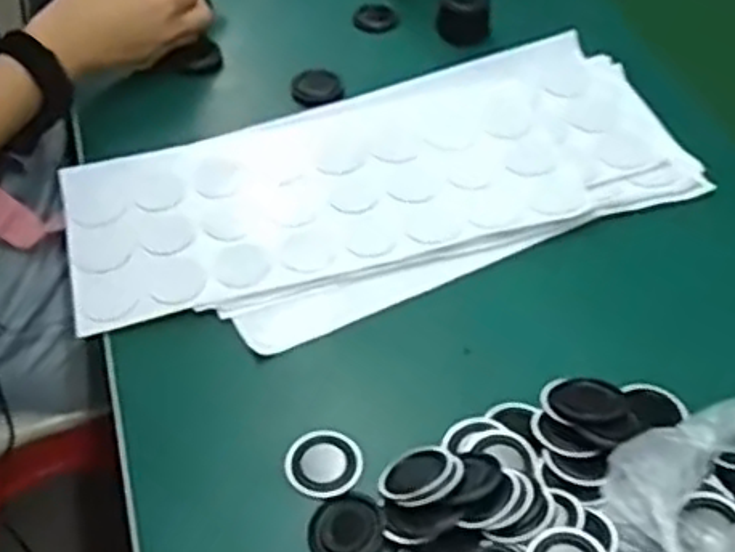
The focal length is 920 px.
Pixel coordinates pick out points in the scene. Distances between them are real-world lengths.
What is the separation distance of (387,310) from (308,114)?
18.4 centimetres

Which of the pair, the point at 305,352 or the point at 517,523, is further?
the point at 305,352

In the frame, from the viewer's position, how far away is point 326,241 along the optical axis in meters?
0.584

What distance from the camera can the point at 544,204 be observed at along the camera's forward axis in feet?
1.973

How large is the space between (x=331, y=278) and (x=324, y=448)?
121 mm

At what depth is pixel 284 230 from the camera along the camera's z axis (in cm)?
58.9

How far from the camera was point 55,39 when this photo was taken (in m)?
0.621

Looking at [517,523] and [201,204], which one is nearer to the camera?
[517,523]

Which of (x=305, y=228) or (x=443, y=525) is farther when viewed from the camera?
(x=305, y=228)

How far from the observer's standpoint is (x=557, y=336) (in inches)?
21.62

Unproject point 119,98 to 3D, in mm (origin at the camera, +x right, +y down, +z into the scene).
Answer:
(-189, -135, 698)

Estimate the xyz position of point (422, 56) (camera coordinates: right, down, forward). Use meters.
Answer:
(0.043, -0.170, 0.716)

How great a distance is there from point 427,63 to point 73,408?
42.4cm

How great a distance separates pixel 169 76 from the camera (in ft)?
2.364

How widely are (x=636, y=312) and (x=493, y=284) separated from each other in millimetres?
90

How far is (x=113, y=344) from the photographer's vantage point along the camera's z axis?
1.761 ft

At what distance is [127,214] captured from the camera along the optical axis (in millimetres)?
604

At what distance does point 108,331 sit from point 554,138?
32.8 cm

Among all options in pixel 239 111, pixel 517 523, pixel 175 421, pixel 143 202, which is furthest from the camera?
pixel 239 111

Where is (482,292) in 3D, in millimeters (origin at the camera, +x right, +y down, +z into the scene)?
(70, 10, 558)

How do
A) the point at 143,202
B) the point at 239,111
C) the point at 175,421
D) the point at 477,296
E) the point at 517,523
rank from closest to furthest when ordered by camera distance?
the point at 517,523, the point at 175,421, the point at 477,296, the point at 143,202, the point at 239,111

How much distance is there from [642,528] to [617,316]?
16.1 centimetres

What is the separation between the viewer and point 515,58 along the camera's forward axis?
69.6 cm
